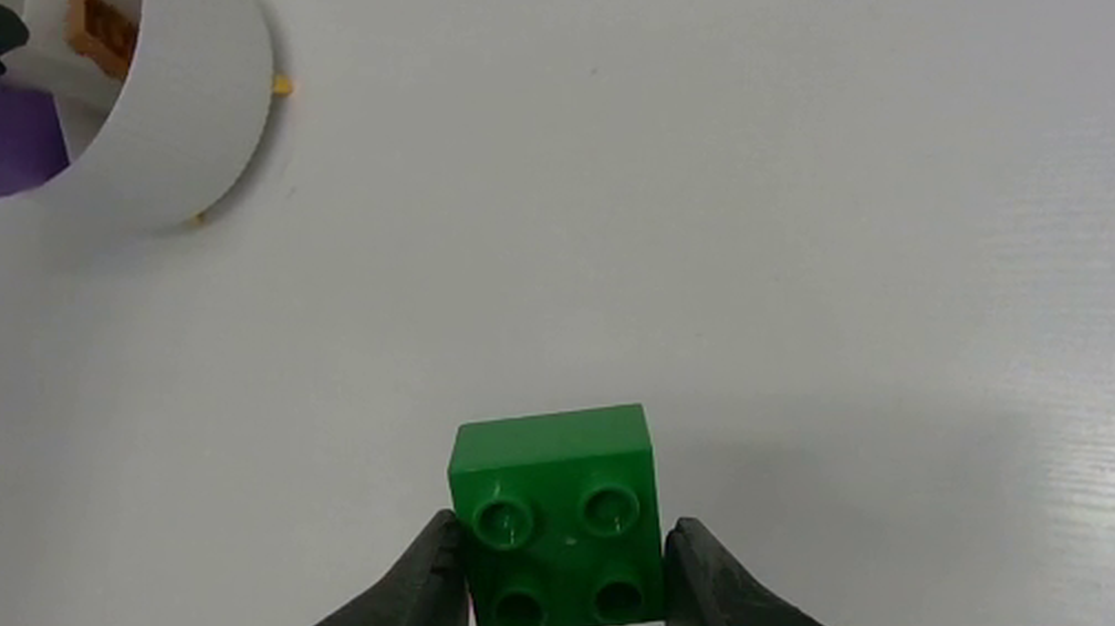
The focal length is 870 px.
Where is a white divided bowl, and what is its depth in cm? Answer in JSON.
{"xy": [160, 140], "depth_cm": 39.6}
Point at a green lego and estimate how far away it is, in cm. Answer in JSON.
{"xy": [554, 492], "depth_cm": 13.0}
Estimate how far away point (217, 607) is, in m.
0.450
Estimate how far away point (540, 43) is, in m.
0.392
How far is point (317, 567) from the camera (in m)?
0.424
